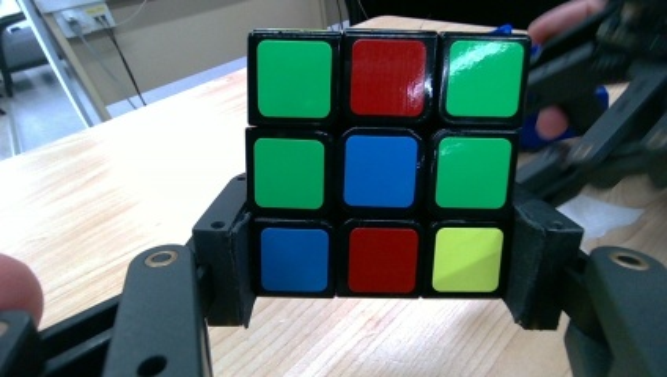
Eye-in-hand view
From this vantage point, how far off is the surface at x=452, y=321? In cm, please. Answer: 16.4 centimetres.
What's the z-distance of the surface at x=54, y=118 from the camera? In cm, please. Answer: 221.1 centimetres.
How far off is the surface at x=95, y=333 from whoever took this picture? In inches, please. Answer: 2.6 inches.
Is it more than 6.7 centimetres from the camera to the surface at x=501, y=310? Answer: Yes.
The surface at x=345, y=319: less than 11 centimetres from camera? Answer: No.
